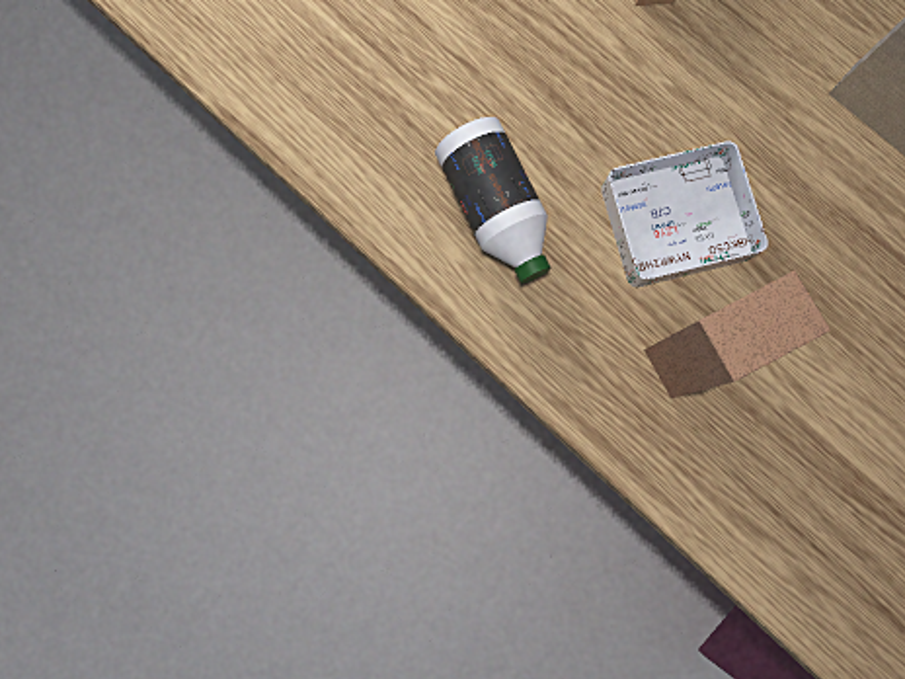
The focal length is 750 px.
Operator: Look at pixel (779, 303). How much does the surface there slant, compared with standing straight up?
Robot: 90 deg
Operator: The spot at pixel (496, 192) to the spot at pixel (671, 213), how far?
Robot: 18.2 cm
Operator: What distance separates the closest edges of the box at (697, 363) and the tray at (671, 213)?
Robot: 3.9 cm
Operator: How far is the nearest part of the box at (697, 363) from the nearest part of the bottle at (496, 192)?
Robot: 11.2 cm
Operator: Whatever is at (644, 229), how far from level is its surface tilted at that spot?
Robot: 0 deg
